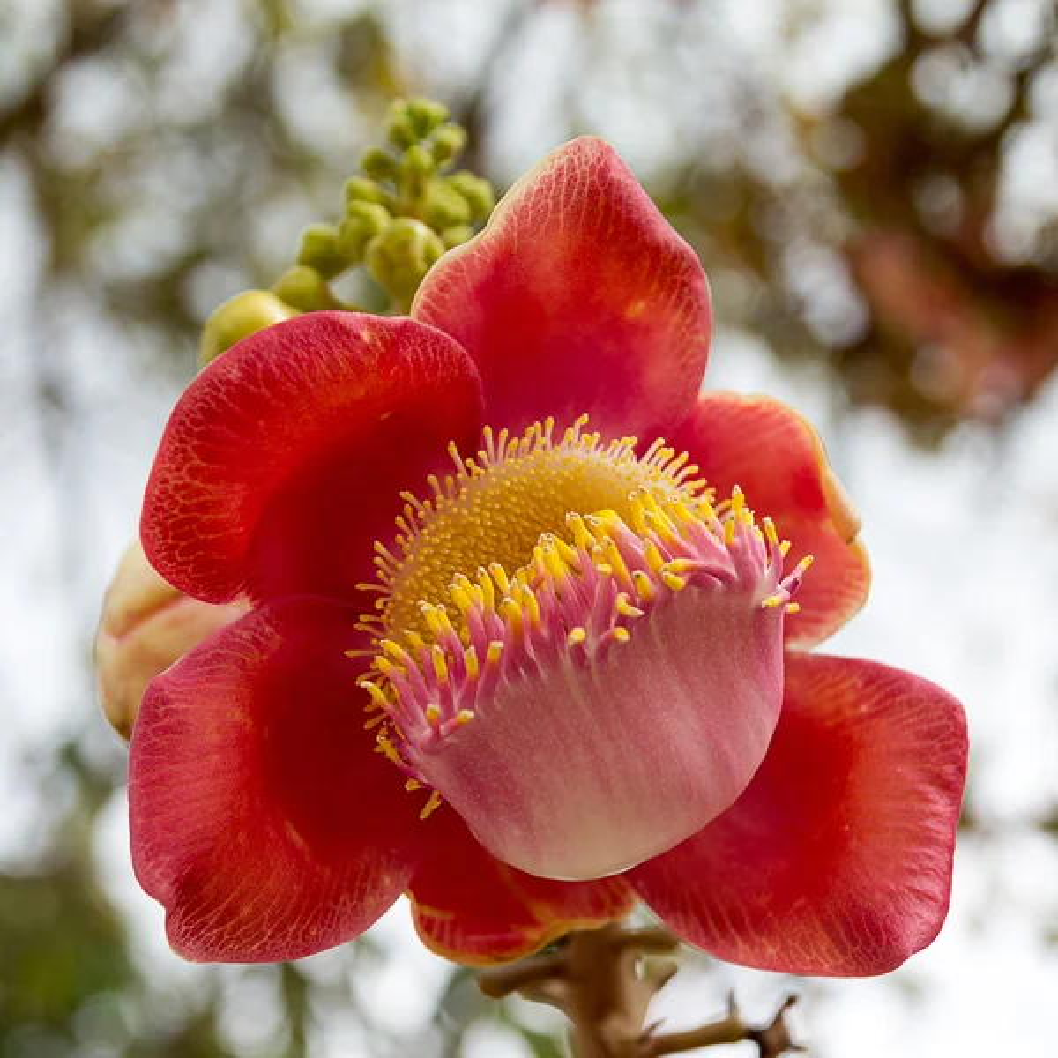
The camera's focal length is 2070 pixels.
How wide does the flower center at (579, 649) measure?
(A) 7 mm
(B) 23 mm
(C) 12 mm
(D) 42 mm
Answer:
(D)
What's the depth of the flower center at (579, 649) in this frame?
(A) 189 mm
(B) 1573 mm
(C) 382 mm
(D) 776 mm
Answer:
(A)
To grasp the red petal at (267, 794), what opening width is needed?
(A) 68 mm
(B) 34 mm
Answer:
(B)
What is the longest measurement of the yellow pollen disc?
(A) 295 mm
(B) 34 mm
(C) 69 mm
(D) 143 mm
Answer:
(B)
width check, the cannonball tree flower vs 61 mm: is it wider
(A) No
(B) Yes
Answer:
(B)
If I'm looking through this camera, how far away is the ring of stamens?
(A) 193 mm
(B) 90 mm
Answer:
(A)
Report the depth value at the red petal at (267, 794).
(A) 46 mm
(B) 202 mm
(C) 425 mm
(D) 96 mm
Answer:
(B)
